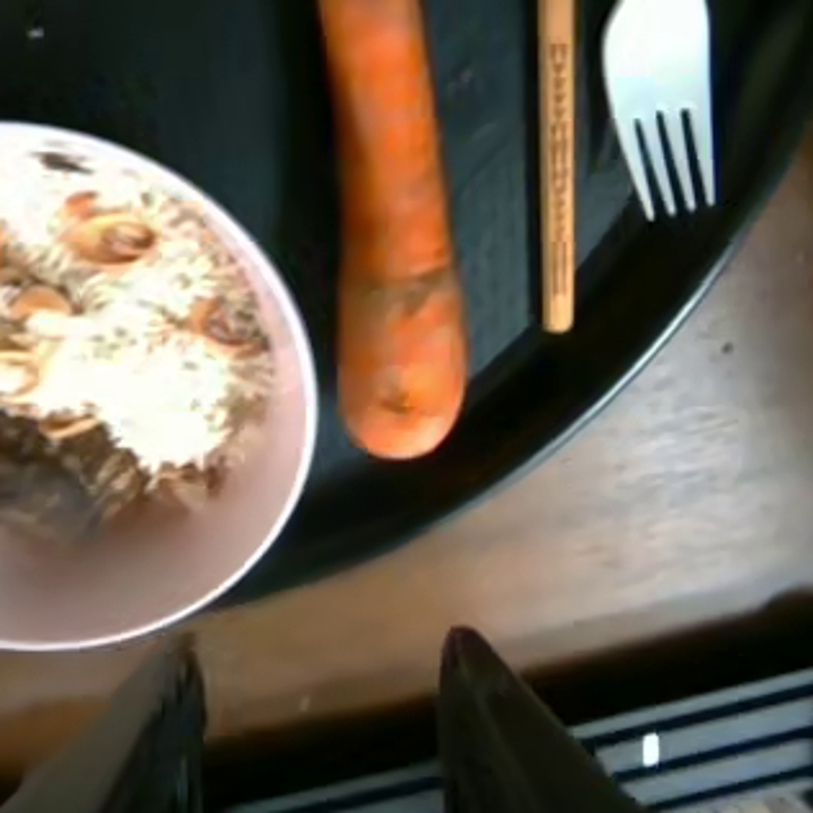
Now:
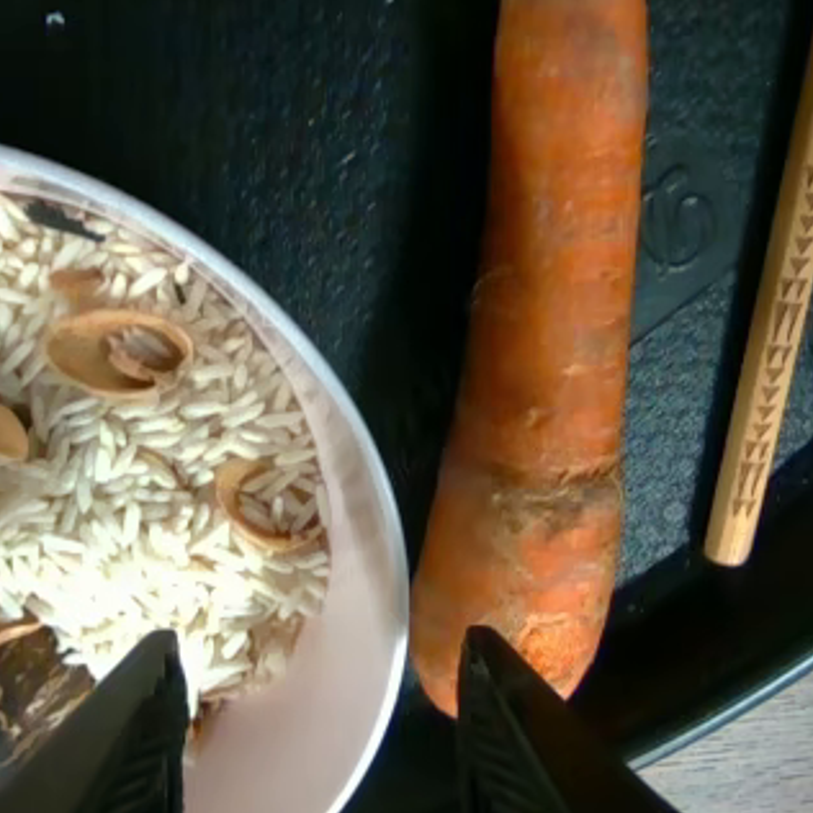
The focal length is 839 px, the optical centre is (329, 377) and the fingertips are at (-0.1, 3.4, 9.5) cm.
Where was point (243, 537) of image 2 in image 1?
[213, 347]
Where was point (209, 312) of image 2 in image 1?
[166, 208]
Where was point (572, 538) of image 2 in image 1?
[424, 314]
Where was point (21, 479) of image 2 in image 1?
[70, 328]
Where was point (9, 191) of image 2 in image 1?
[29, 151]
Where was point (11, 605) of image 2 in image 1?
[77, 409]
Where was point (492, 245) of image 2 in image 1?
[339, 135]
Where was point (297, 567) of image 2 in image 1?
[251, 362]
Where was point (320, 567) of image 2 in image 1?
[266, 361]
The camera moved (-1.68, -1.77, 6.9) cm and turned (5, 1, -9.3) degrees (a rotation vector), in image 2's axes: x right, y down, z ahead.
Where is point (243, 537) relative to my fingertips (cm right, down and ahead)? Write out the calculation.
In image 1: (213, 347)
Lens distortion: small
Corrected for the turn = (213, 347) rotated by (-5, -1, 9.3) degrees = (199, 400)
Parallax in y = 400 − 537 = -137 px
Pixels from centre = 400 − 377 = 23 px
Depth = (focal length × move down − pixels from centre × move ahead) / parallax = (839 × (-1.77) − 23 × 6.9) / (-137) = (-1485.03 − 158.7) / (-137) = -1643.73 / (-137) = 12.0 cm
Right of the camera = (x − centre x) × depth / focal length = (243 − 329) × 12.0 / 839 = -1.2 cm
Down from the camera = (y − centre y) × depth / focal length = (537 − 377) × 12.0 / 839 = 2.3 cm
Offset = (right, down, depth) − fingertips = (-1.2, 2.3, 12.0) − (-0.1, 3.4, 9.5) = (-1.1, -1.1, 2.5) cm
Between the fingers? no
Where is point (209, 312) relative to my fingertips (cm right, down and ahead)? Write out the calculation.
In image 1: (166, 208)
Lens distortion: small
Corrected for the turn = (166, 208) rotated by (-5, -1, 9.3) degrees = (177, 257)
Parallax in y = 257 − 312 = -55 px
Pixels from centre = 257 − 377 = -120 px
Depth = (focal length × move down − pixels from centre × move ahead) / parallax = (839 × (-1.77) − (-120) × 6.9) / (-55) = (-1485.03 − (-828)) / (-55) = -657.03 / (-55) = 11.9 cm
Right of the camera = (x − centre x) × depth / focal length = (209 − 329) × 11.9 / 839 = -1.7 cm
Down from the camera = (y − centre y) × depth / focal length = (312 − 377) × 11.9 / 839 = -0.9 cm
Offset = (right, down, depth) − fingertips = (-1.7, -0.9, 11.9) − (-0.1, 3.4, 9.5) = (-1.6, -4.3, 2.4) cm
Between the fingers? no
